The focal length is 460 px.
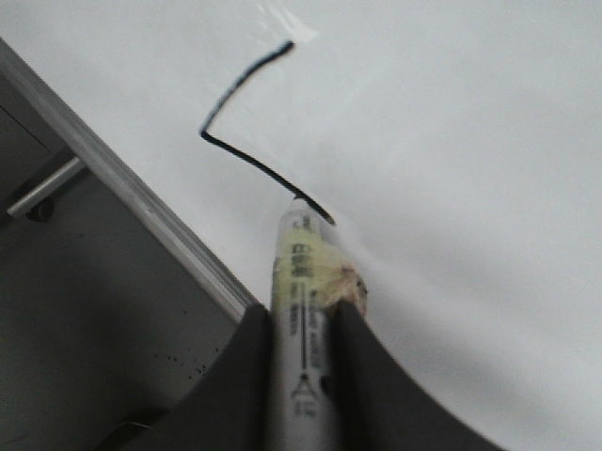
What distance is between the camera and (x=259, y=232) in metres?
0.220

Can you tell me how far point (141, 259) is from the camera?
1.178 m

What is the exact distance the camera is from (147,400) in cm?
105.6

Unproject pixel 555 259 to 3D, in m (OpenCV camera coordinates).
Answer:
(0.083, 0.015, 0.154)

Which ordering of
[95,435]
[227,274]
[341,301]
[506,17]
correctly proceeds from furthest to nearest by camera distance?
[95,435]
[227,274]
[506,17]
[341,301]

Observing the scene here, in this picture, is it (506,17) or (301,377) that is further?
(506,17)

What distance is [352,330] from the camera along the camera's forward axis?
96 millimetres

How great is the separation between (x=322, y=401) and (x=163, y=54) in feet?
0.641

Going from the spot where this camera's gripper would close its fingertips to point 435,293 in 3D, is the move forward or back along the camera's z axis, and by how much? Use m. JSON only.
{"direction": "forward", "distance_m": 0.062}

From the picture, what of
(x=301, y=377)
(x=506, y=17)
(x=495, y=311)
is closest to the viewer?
(x=301, y=377)

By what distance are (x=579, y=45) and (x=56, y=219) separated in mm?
1323

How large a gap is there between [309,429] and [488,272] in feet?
0.357

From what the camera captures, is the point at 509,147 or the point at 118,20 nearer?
the point at 509,147

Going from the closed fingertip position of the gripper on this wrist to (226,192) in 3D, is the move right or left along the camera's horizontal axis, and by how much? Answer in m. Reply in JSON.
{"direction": "left", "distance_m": 0.039}

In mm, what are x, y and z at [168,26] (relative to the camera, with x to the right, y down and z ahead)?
(-65, -91, 222)

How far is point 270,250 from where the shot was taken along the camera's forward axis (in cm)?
21.8

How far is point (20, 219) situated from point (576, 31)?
138.7 cm

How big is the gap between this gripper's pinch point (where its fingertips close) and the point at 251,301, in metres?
0.117

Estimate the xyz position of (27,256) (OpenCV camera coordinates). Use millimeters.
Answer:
(-718, 104, 1205)

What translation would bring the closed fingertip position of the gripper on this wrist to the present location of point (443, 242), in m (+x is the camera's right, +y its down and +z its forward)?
(0.051, -0.022, 0.056)

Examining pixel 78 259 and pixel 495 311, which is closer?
pixel 495 311

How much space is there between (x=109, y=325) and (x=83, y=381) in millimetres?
133

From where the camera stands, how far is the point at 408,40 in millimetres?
164

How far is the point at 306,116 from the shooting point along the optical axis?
19.3cm

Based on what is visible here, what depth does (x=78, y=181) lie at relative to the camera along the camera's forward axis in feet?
4.167

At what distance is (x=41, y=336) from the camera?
1.130 meters

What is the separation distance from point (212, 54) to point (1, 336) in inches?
47.90
